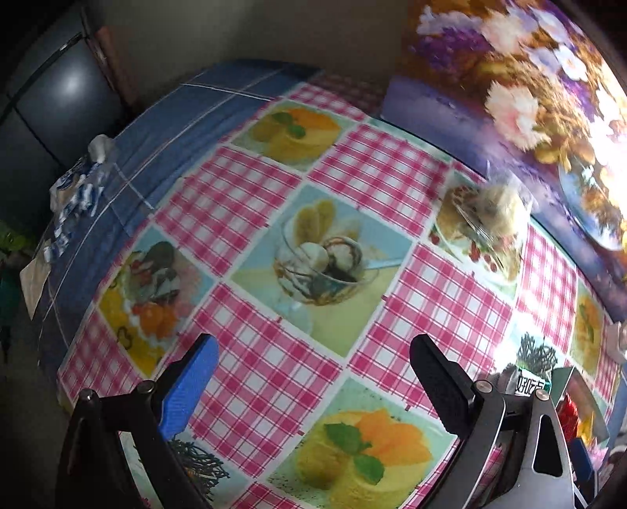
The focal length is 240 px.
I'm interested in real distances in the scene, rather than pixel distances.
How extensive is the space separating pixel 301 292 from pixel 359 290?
4.6 cm

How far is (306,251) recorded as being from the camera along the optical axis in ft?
0.656

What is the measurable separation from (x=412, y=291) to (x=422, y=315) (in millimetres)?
21

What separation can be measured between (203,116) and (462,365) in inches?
17.60

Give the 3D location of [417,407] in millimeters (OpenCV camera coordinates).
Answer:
(82, 108, 152)

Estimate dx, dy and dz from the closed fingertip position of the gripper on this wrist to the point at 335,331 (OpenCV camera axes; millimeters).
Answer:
(18, 12, 46)

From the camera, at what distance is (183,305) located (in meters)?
0.187

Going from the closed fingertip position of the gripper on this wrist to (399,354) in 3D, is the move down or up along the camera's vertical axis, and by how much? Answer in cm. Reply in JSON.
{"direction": "down", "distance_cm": 3.0}

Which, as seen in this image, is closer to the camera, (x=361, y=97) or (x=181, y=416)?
(x=181, y=416)

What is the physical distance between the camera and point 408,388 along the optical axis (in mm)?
158

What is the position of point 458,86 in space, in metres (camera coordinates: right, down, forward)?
(0.160, -0.201, 0.169)

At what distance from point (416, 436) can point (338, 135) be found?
0.312 meters

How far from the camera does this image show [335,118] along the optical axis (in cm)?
26.3

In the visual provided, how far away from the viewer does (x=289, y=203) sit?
21.7cm

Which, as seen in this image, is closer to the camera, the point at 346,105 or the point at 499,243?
the point at 499,243

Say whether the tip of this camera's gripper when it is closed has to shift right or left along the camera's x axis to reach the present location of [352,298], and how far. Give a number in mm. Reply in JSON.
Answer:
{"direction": "right", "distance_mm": 32}

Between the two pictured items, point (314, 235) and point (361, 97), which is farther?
point (361, 97)

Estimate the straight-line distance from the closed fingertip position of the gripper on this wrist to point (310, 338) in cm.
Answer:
4.8

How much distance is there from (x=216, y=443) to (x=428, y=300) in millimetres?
211

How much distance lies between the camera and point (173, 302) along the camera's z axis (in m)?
0.188

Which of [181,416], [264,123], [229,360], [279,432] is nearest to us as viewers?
[181,416]

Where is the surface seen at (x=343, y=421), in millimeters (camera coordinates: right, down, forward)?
(23, 114, 152)

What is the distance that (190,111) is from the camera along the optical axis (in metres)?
0.298

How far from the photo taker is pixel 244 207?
21.8 cm

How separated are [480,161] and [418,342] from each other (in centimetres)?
25.2

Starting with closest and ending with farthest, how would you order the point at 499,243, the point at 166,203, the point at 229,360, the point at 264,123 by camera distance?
the point at 229,360
the point at 499,243
the point at 166,203
the point at 264,123

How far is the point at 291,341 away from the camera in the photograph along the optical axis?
0.576ft
